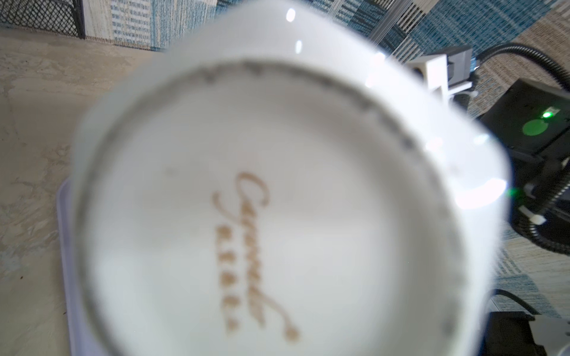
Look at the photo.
At what distance from the camera does the surface at (x=493, y=279) appear? A rough figure will do.
about 22 inches
Looking at this photo, is the surface at (x=107, y=24) or the surface at (x=419, y=39) farther from where the picture was taken?
the surface at (x=419, y=39)
How far away does the surface at (x=386, y=25) sit from the point where this was shot? A rough figure will do.
about 27 inches
So how far away from us is the surface at (x=71, y=79) in this picture? A rough figure will do.
about 13 inches
what is distance of the surface at (x=475, y=25) to the camera
A rough figure will do.
about 21 inches
How far back from the lens is the surface at (x=94, y=45)? A rough figure will do.
about 15 inches
